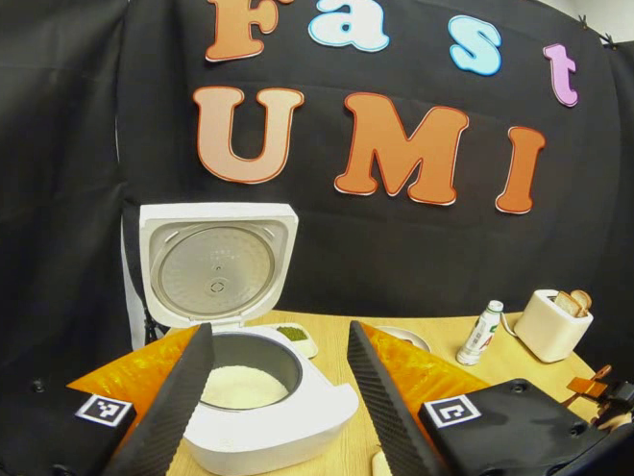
> Depth check: which is nearer the camera, the spot at pixel <267, 310> or the spot at pixel <82, 361>?
The spot at pixel <267, 310> is nearer.
> Depth check: which is nearer the camera, the spot at pixel <218, 193> or the spot at pixel <263, 253>?
The spot at pixel <263, 253> is nearer.
> the depth at the spot at pixel <334, 161>?
I'd say 31.5 in.
> Please tell me the depth of the spot at pixel <434, 78> as seen from the camera.
The camera is 27.7 in from the spot at pixel <434, 78>.
> From the camera, how far is the spot at pixel <277, 92>?
It's roughly 28.8 in from the lens.
